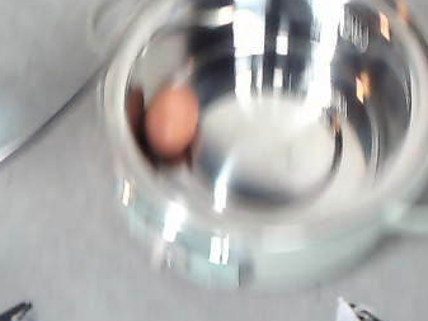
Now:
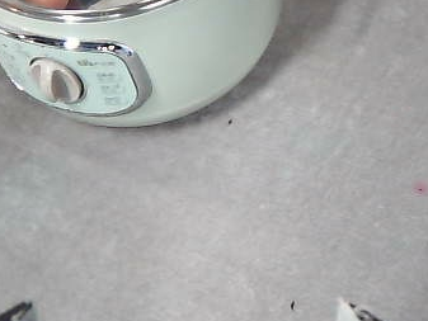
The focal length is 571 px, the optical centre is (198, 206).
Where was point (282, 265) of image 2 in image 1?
out of view
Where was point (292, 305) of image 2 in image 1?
out of view
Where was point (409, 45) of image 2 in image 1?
out of view
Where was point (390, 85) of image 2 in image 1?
out of view
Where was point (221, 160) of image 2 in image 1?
out of view
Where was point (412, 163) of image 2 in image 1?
out of view
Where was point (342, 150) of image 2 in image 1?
out of view
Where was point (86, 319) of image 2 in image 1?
out of view
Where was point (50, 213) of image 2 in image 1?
out of view
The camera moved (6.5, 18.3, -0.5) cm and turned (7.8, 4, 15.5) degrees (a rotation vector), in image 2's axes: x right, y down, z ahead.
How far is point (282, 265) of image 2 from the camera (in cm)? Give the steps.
Match in image 1: out of view, so can't triangulate
Estimated depth: about 40.9 cm
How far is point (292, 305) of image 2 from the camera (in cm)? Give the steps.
Match in image 1: out of view, so can't triangulate
Estimated depth: about 39.6 cm
